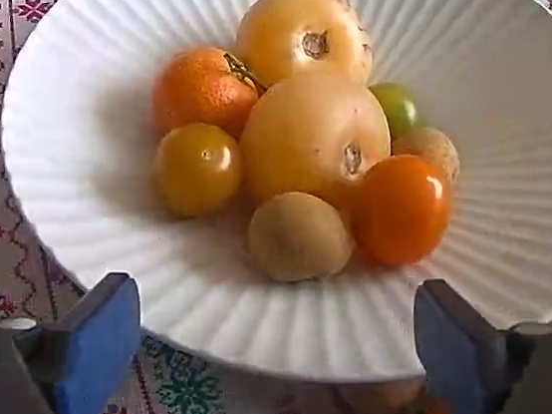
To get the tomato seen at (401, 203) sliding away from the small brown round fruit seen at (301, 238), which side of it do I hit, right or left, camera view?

left

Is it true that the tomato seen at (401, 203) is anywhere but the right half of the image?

no

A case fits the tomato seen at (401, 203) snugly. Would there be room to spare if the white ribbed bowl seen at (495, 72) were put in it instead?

no

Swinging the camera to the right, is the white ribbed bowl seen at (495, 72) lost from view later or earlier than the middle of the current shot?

later

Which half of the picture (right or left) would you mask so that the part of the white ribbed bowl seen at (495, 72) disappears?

right

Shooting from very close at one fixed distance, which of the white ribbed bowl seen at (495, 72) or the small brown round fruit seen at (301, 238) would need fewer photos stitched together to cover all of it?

the small brown round fruit

